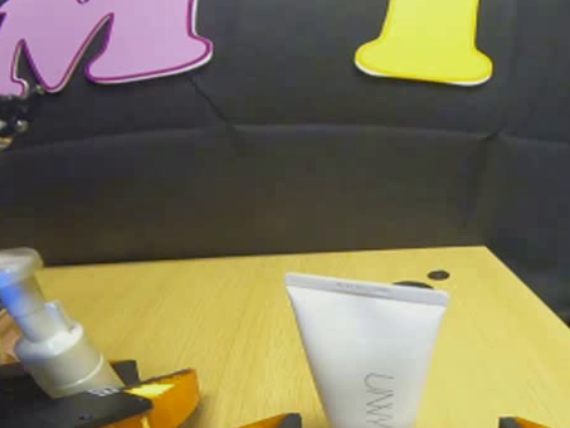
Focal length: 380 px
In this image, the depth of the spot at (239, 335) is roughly 31 cm.
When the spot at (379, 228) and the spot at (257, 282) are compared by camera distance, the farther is the spot at (379, 228).
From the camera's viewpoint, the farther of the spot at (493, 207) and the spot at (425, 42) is the spot at (493, 207).
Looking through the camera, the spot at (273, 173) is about 46 cm away.
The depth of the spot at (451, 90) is 39 cm.
